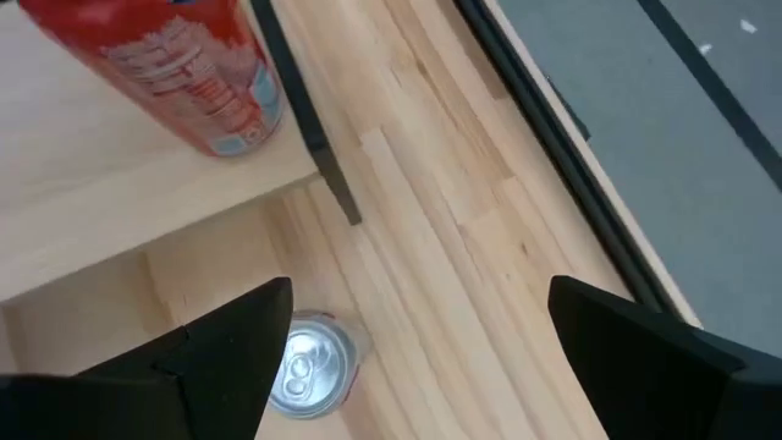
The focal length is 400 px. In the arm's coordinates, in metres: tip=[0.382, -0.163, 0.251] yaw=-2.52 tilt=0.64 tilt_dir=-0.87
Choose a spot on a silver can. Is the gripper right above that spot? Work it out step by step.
Silver can: at (326, 347)
Going straight down, the gripper lands at: (414, 321)
Offset right in the picture ~ -0.054 m
Offset up in the picture ~ -0.019 m
Picture right, in the arm's axes = (cos(yaw), sin(yaw)) = (cos(-2.52), sin(-2.52)) = (-0.813, -0.582)
Picture up, in the arm's axes = (-sin(yaw), cos(yaw)) = (0.582, -0.813)
Move = offset right * picture right + offset up * picture up = -0.054 * (-0.813, -0.582) + (-0.019) * (0.582, -0.813) = (0.033, 0.047) m
Target = tip + move = (0.382, -0.163) + (0.033, 0.047) = (0.415, -0.116) m
Distance to move = sqrt(0.033**2 + 0.047**2) = 0.057 m
Lined up (within 0.02 m)? 0.057 >= 0.02, so no
